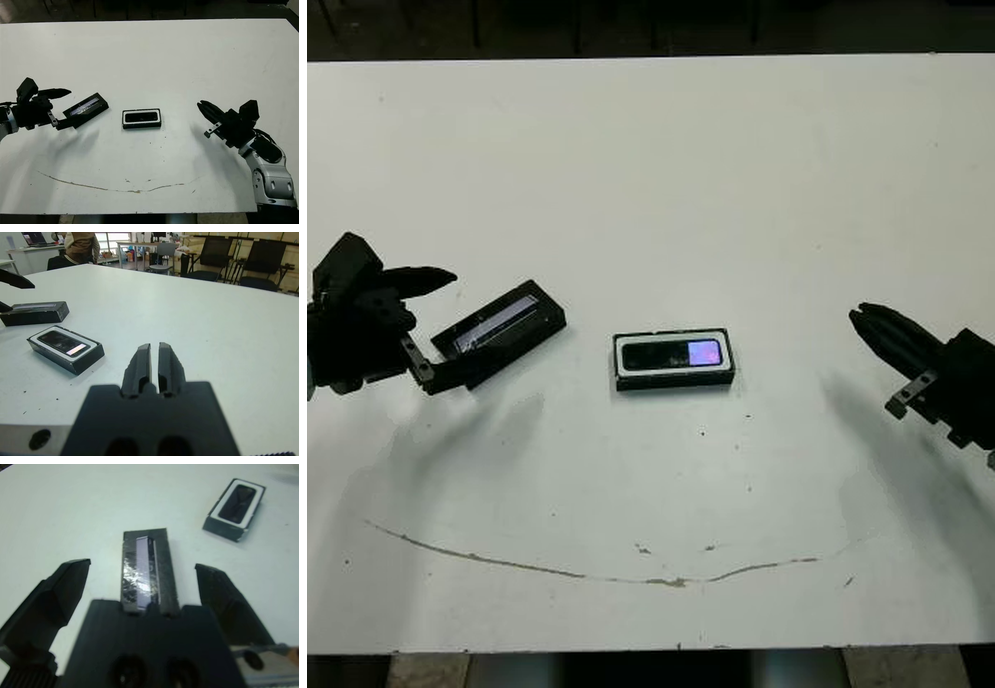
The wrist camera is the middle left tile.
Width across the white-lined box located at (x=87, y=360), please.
5.6 centimeters
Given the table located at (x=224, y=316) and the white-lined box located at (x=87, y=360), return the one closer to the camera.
the white-lined box
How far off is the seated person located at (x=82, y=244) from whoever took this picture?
185.0 centimeters
